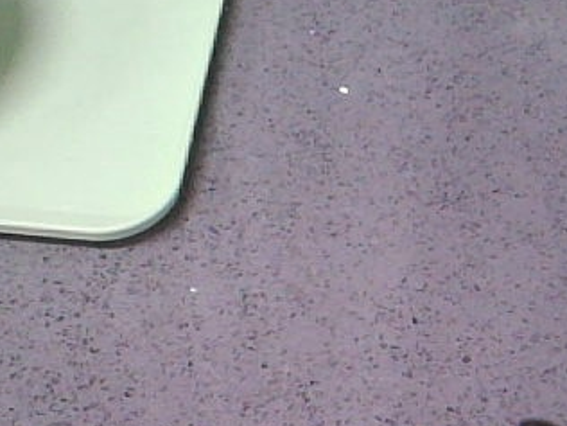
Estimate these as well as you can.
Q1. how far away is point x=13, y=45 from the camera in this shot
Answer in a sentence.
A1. I'd say 47.4 cm.

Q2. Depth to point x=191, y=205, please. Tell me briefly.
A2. 40.6 cm or so.

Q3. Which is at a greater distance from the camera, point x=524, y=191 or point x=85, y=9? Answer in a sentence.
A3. My answer is point x=85, y=9.

